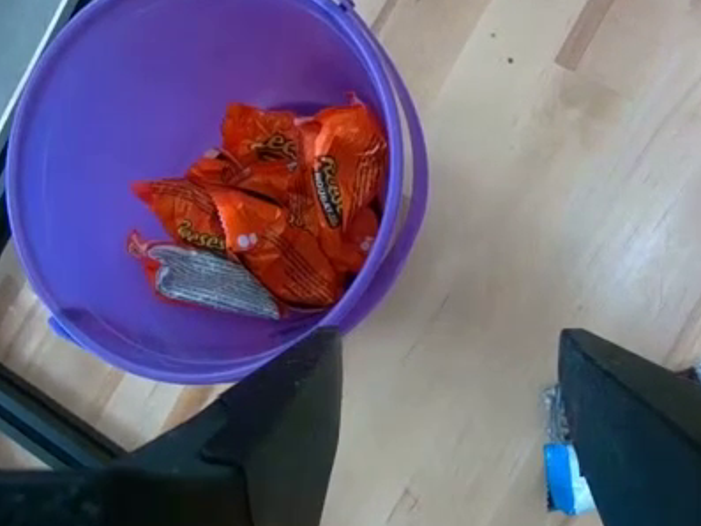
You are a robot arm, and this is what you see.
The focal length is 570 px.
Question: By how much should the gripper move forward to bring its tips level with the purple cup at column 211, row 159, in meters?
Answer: 0.192

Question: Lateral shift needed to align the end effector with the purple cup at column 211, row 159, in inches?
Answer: left by 4.2

